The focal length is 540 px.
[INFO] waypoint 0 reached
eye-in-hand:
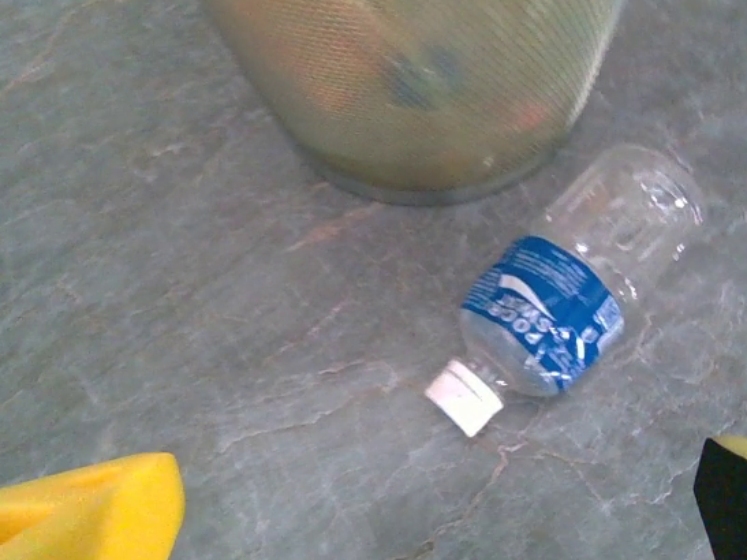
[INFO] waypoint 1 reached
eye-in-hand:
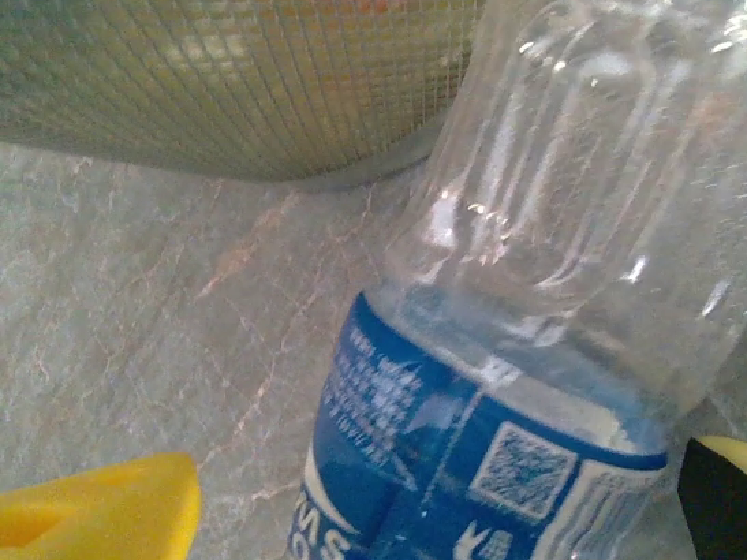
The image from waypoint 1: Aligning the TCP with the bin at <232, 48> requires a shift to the left.
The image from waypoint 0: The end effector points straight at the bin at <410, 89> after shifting 1 cm to the left and 4 cm up.
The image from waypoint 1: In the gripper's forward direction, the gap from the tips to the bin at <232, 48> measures 3 cm.
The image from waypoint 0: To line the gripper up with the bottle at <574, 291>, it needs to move 6 cm to the right.
